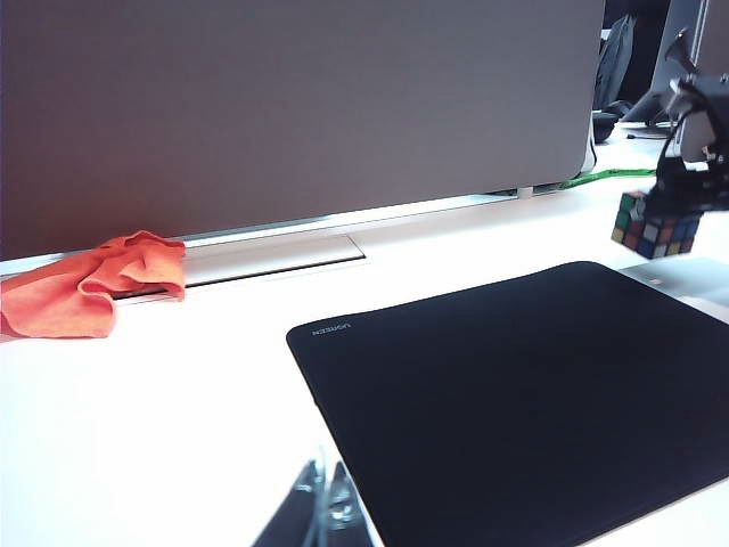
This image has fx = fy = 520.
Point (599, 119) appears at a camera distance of 1178 millimetres.
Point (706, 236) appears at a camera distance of 656 millimetres.
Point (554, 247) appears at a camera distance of 646 millimetres.
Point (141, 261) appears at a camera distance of 592 millimetres.
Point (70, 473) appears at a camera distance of 334 millimetres.
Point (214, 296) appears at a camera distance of 562 millimetres.
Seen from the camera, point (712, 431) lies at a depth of 336 millimetres.
